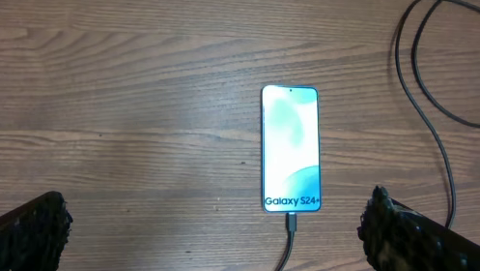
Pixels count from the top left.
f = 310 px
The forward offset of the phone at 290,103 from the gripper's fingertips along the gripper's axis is 295mm.
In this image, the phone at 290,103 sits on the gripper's right.
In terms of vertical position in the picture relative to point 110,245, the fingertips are further up.
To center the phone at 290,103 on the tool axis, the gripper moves 90mm right and 113mm down.
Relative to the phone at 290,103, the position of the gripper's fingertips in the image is lower.
